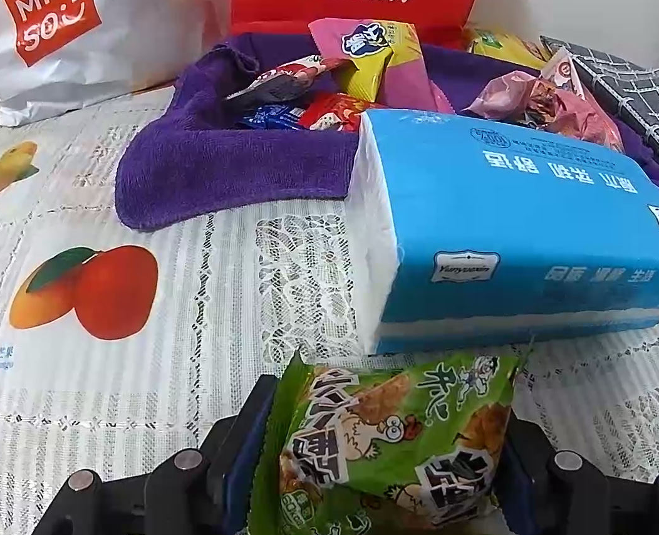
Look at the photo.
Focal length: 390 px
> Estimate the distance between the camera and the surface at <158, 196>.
Around 16.9 centimetres.
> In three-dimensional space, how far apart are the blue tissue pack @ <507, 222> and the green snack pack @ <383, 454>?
Around 7.3 centimetres, point to point.
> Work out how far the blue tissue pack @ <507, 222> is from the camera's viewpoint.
I'd say 10.3 centimetres.
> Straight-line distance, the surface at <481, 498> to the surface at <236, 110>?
Best guess: 22.9 centimetres.
